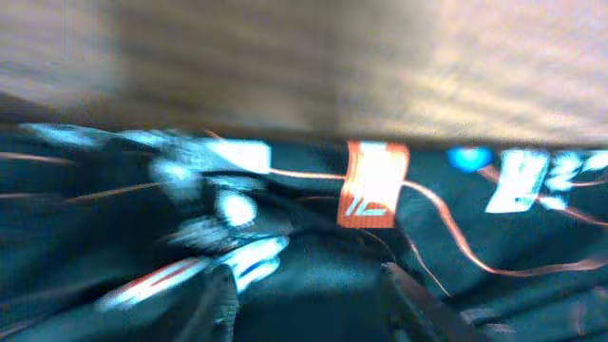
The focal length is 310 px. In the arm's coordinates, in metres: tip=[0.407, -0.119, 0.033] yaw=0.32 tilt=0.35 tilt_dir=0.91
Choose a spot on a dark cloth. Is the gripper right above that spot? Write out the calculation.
Dark cloth: at (456, 284)
Going straight down, the gripper lands at: (283, 239)
Offset right in the image: about 0.096 m
Offset up in the image: about -0.042 m
Image right, in the arm's axes = (cos(yaw), sin(yaw)) = (cos(0.32), sin(0.32)) = (0.949, 0.315)
Image up, in the arm's axes = (-sin(yaw), cos(yaw)) = (-0.315, 0.949)
Move = offset right * image right + offset up * image up = 0.096 * (0.949, 0.315) + (-0.042) * (-0.315, 0.949) = (0.104, -0.010) m
Goal = tip + move = (0.407, -0.119) + (0.104, -0.010) = (0.511, -0.129) m
Distance to move = sqrt(0.104^2 + (-0.010)^2) = 0.104 m
Lined up (within 0.02 m)? 0.104 >= 0.02, so no
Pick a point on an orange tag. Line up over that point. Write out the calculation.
Orange tag: at (373, 185)
Going straight down, the gripper lands at: (283, 239)
Offset right in the image: about 0.041 m
Offset up in the image: about 0.017 m
Image right, in the arm's axes = (cos(yaw), sin(yaw)) = (cos(0.32), sin(0.32)) = (0.949, 0.315)
Image up, in the arm's axes = (-sin(yaw), cos(yaw)) = (-0.315, 0.949)
Move = offset right * image right + offset up * image up = 0.041 * (0.949, 0.315) + 0.017 * (-0.315, 0.949) = (0.034, 0.029) m
Goal = tip + move = (0.407, -0.119) + (0.034, 0.029) = (0.441, -0.090) m
Distance to move = sqrt(0.034^2 + 0.029^2) = 0.045 m
Lined up before moving (within 0.02 m)? 0.045 >= 0.02, so no
